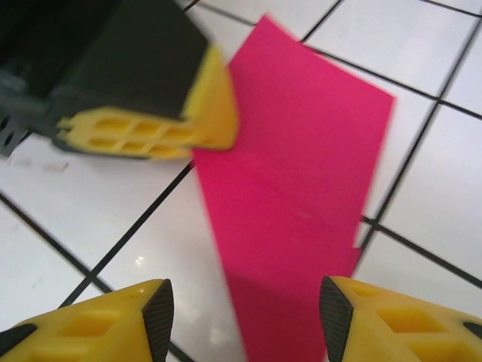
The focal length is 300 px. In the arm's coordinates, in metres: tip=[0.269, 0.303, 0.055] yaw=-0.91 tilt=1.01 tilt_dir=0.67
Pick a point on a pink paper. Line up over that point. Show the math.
Pink paper: at (285, 194)
Where the gripper would land: (250, 313)
Gap right in the picture ≈ 0.019 m
Gap up in the picture ≈ 0.056 m
Picture right, in the arm's axes = (cos(yaw), sin(yaw)) = (cos(-0.91), sin(-0.91)) = (0.614, -0.790)
Picture up, in the arm's axes = (-sin(yaw), cos(yaw)) = (0.790, 0.614)
Move = gap right × picture right + gap up × picture up = 0.019 × (0.614, -0.790) + 0.056 × (0.790, 0.614) = (0.056, 0.019) m
Target = tip + move = (0.269, 0.303) + (0.056, 0.019) = (0.325, 0.322) m
Length of the move = √(0.056² + 0.019²) = 0.059 m
Lined up already (within 0.02 m)? 0.059 ≥ 0.02, so no
